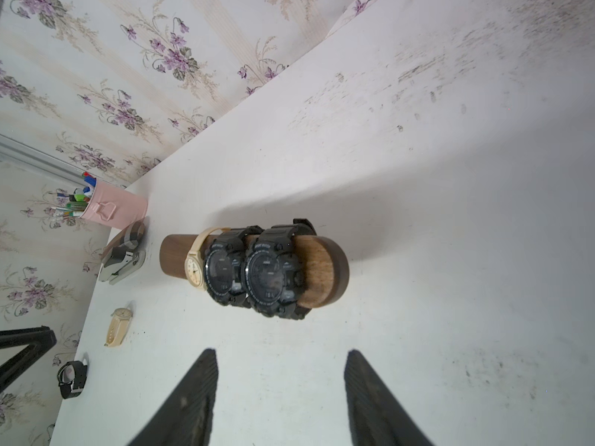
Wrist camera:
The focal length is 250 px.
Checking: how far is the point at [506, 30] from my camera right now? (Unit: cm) About 24.6 cm.
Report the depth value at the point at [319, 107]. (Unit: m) About 0.356 m.
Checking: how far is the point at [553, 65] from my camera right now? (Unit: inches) About 8.5 in.
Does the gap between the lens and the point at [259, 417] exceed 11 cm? Yes.
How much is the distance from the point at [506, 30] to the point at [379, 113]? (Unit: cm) About 12.0 cm.
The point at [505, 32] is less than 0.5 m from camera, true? Yes.
